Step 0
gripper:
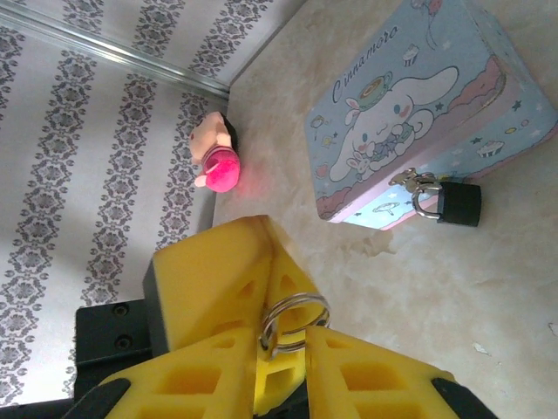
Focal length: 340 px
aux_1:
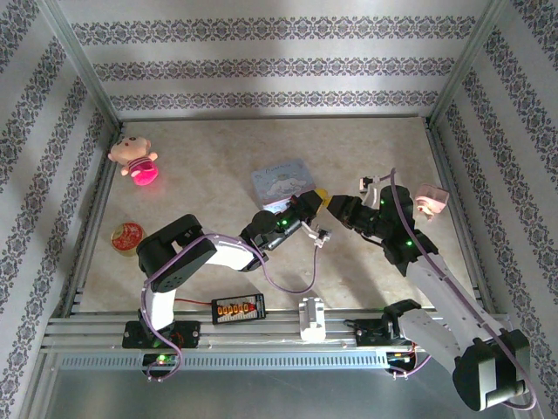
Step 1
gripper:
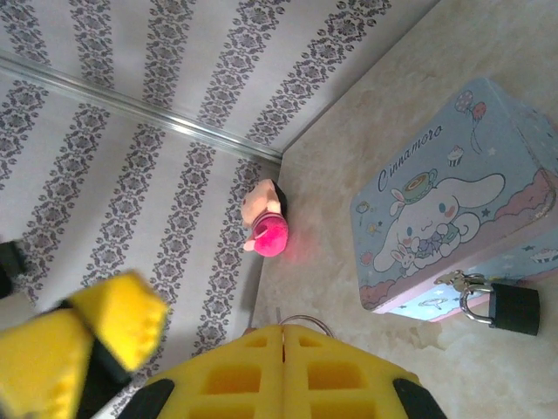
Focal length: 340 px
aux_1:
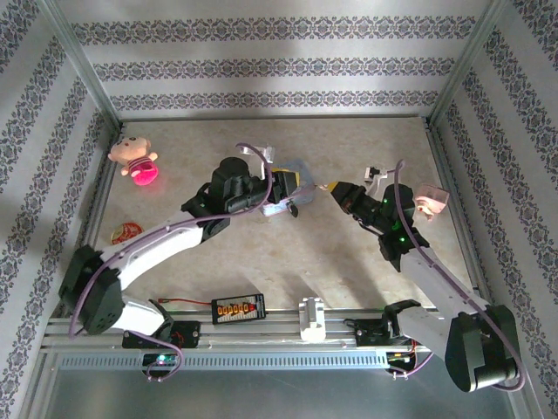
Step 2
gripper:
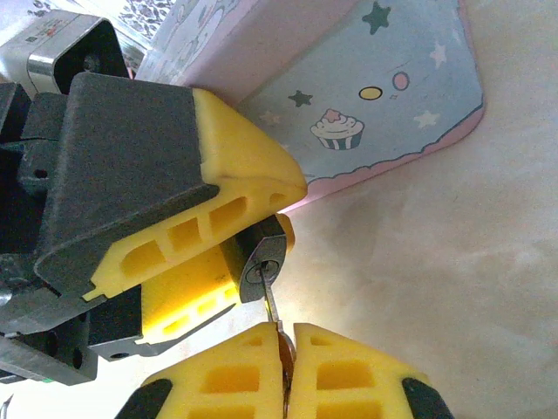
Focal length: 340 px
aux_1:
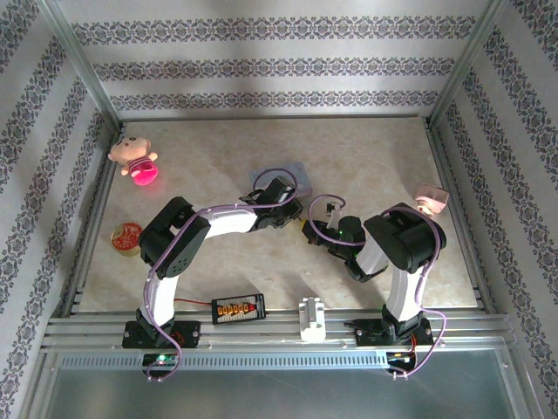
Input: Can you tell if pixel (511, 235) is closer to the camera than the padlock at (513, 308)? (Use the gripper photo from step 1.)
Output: Yes.
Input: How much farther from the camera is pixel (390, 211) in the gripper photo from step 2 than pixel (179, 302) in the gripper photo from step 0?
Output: 28 millimetres.
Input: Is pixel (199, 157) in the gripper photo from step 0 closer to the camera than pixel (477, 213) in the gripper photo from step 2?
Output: No.
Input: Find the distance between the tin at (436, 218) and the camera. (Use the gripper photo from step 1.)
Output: Around 251 millimetres.
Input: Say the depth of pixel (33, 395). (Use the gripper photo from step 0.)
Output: Around 647 millimetres.
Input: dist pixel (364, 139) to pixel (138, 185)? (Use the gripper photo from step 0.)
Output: Around 654 millimetres.
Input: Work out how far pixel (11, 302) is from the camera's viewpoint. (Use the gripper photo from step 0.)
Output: Around 646 millimetres.
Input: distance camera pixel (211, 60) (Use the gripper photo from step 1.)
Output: Around 662 millimetres.
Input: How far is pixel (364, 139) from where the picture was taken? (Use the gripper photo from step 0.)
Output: Around 275 millimetres.
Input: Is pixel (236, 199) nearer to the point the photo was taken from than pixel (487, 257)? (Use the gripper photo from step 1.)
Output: No.
